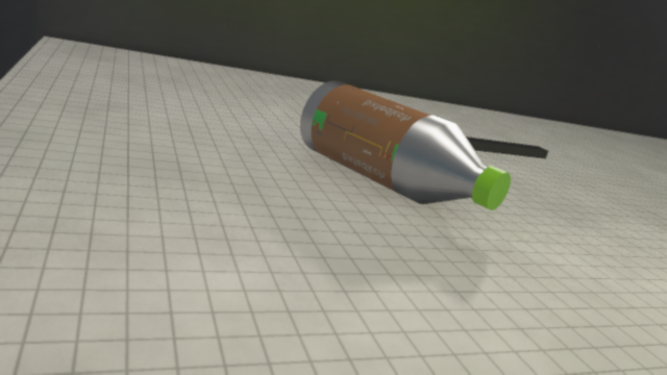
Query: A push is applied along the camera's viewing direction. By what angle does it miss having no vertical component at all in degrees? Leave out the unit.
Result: 19
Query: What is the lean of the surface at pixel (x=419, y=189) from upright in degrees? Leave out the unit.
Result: 27
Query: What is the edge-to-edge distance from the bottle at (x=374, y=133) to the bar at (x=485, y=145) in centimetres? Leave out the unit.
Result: 19
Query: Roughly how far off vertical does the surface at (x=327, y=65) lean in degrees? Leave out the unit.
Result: 0
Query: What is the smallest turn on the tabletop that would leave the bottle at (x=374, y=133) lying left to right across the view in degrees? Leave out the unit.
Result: 45
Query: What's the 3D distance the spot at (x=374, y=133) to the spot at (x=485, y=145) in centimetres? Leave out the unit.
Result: 29
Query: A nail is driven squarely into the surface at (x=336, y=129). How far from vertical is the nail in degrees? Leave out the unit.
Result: 86
